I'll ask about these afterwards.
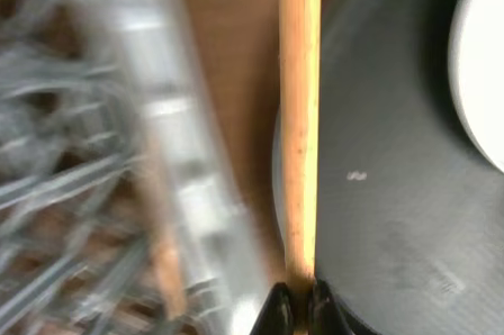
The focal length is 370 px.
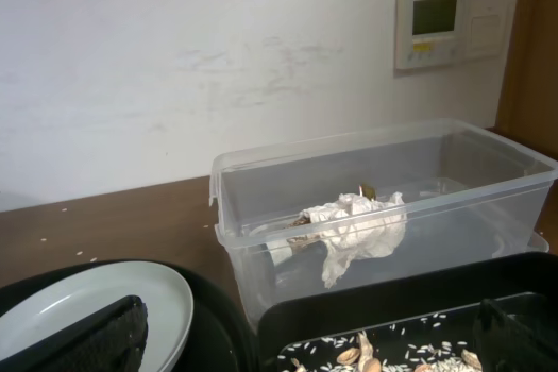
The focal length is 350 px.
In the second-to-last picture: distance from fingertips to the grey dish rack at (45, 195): 20.9 centimeters
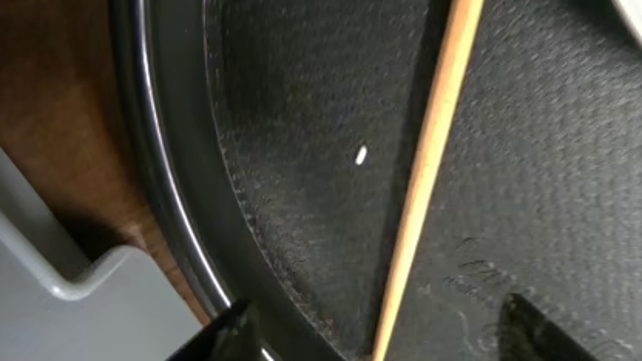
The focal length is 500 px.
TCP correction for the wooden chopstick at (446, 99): right 1.9 centimeters, up 2.0 centimeters
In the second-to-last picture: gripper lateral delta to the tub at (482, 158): right 21.2 centimeters
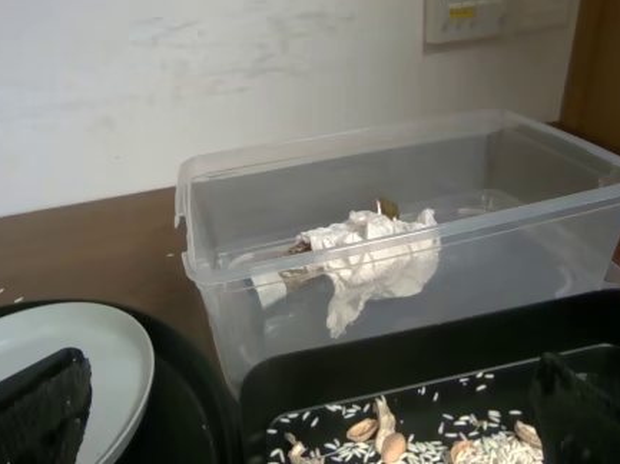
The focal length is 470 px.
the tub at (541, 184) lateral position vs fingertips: right 21.4 centimeters
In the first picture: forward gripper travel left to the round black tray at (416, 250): 14.3 centimeters
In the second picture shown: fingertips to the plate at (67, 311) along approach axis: 18.1 centimeters
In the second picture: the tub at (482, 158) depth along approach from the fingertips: 33.2 centimeters
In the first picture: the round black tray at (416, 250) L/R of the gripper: right
